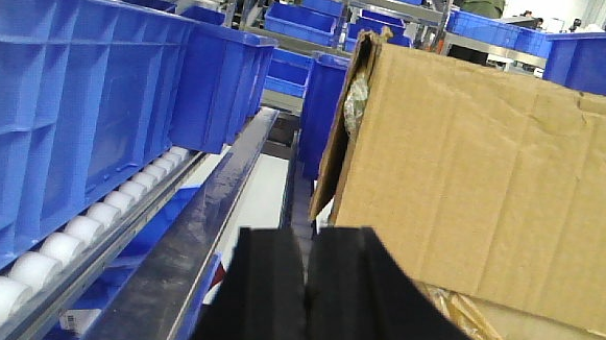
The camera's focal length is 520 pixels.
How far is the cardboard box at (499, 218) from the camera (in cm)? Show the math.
Physical size ≈ 15.3 cm
Opposite edges: (480, 299), (534, 78)
Size in the image = sqrt((534 - 480)^2 + (299 - 78)^2) = 228 px
Depth = focal length * physical size / size in the image = 520 * 15.3 / 228 = 34.9 cm
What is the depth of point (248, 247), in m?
0.104
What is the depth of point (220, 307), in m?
0.085
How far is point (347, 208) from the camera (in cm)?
36.1
